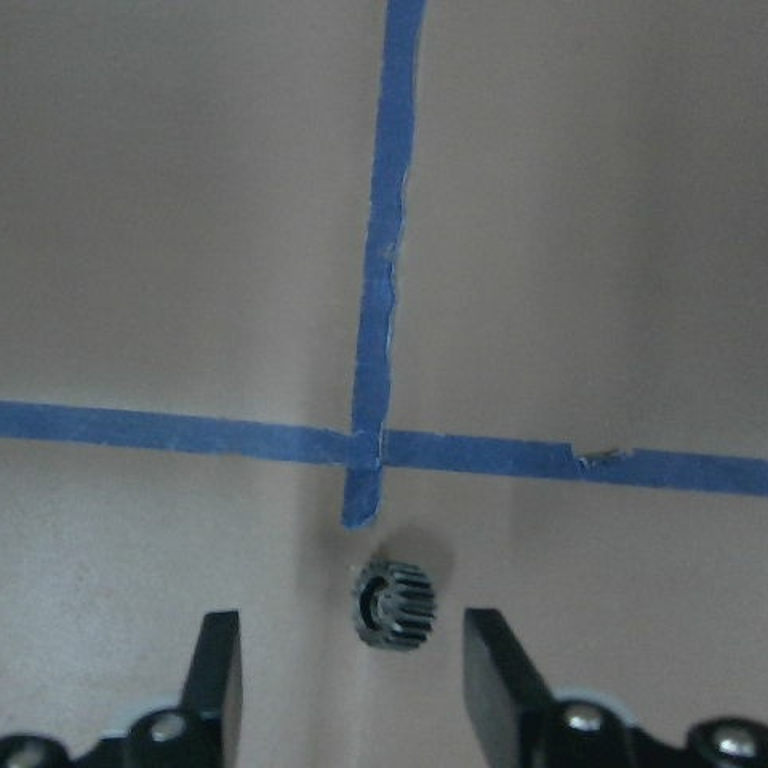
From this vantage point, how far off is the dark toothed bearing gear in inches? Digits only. 7.8
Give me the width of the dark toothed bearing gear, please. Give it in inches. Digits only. 0.8
